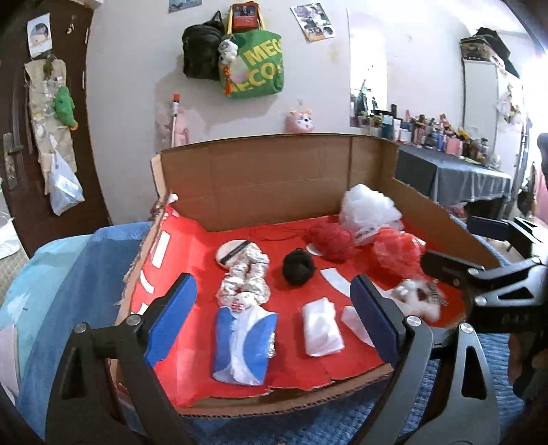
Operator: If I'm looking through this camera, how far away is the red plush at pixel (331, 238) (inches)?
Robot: 9.9 inches
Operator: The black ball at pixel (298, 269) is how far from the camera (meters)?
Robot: 0.203 meters
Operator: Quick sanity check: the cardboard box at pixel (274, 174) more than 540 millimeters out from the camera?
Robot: no
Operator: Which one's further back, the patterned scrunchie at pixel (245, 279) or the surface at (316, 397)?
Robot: the patterned scrunchie at pixel (245, 279)
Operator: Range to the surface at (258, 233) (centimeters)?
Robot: 30.7 centimeters
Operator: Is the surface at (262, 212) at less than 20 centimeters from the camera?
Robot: no
